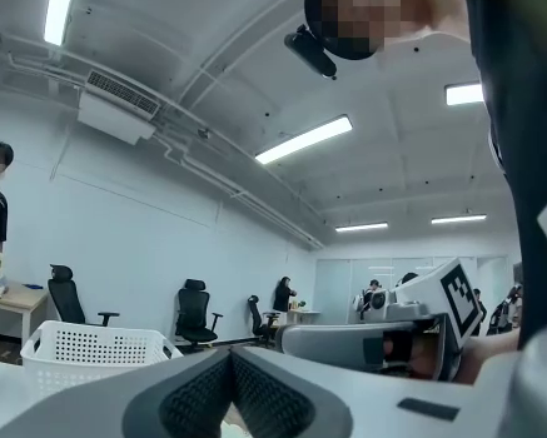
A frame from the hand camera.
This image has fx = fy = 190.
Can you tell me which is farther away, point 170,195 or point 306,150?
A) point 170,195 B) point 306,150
B)
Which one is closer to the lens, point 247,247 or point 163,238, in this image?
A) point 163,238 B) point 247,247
A)
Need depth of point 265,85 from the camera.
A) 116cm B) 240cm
B)
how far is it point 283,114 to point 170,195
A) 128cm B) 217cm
B)
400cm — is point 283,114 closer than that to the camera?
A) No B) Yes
B)
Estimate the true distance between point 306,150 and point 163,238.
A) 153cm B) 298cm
B)
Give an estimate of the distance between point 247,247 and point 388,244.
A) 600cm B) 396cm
B)
